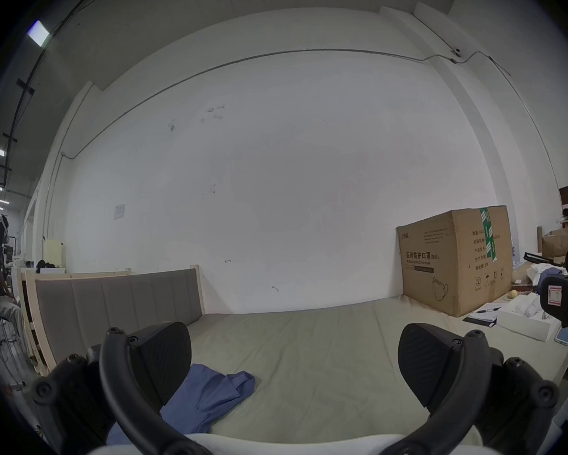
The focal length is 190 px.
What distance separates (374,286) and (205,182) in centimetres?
153.4

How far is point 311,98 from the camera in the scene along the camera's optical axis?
1.435 m

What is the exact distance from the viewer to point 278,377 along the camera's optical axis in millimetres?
451

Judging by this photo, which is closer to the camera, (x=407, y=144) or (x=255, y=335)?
(x=255, y=335)

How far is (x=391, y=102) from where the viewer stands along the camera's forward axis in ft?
4.379

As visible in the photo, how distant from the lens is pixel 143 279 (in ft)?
2.504

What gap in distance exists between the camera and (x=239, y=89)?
1555 mm

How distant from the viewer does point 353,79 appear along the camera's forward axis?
1420 millimetres

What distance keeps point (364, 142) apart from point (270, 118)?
2.680ft

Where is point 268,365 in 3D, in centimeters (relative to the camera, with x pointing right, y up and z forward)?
(-6.0, -48.0, 53.5)

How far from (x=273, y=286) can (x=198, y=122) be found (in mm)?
1672

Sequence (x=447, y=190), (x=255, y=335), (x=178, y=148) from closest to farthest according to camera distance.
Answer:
(x=255, y=335), (x=447, y=190), (x=178, y=148)

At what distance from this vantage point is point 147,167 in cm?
155.5

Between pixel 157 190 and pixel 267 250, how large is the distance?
3.989 ft

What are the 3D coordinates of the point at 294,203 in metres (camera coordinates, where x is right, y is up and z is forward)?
(0.072, 0.172, 1.318)

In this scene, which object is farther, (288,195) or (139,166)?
(139,166)

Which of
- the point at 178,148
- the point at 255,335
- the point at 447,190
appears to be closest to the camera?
the point at 255,335

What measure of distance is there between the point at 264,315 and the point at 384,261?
91.6cm

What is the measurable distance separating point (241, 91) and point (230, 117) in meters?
0.370

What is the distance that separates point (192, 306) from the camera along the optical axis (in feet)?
3.722

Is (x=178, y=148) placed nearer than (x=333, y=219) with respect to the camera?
No

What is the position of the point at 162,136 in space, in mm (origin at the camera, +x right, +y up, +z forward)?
(-1312, 981, 1586)

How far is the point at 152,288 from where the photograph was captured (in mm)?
804
